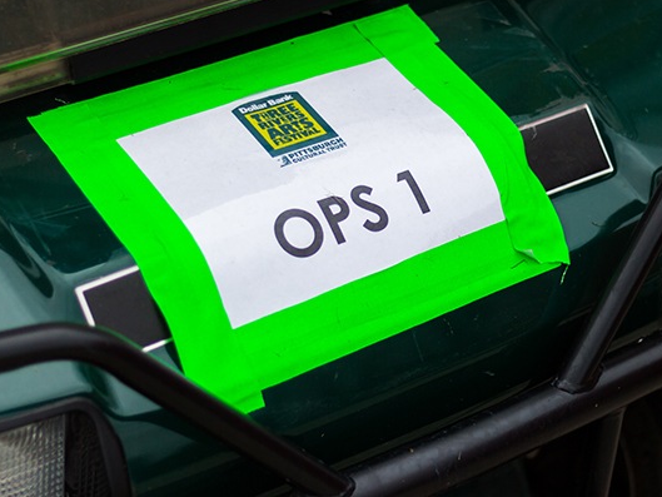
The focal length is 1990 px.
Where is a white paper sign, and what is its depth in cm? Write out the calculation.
Pixel: (318, 183)
Opposite edges: (168, 198), (487, 168)
Size in pixels = √((487 - 168)² + (198 - 168)²) = 320 px
True size ≈ 27.4 cm
Depth = focal length · true size / size in pixels = 1990 · 27.4 / 320 = 170.4 cm
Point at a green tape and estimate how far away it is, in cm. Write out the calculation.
Pixel: (332, 308)
Opposite edges: (95, 207), (553, 214)
Size in pixels = √((553 - 95)² + (214 - 207)²) = 458 px
True size ≈ 39.2 cm
Depth = focal length · true size / size in pixels = 1990 · 39.2 / 458 = 170.3 cm
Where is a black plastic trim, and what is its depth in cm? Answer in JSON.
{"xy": [227, 24], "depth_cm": 181.4}
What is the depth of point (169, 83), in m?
1.78
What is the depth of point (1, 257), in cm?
164.3
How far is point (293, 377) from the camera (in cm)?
164.4
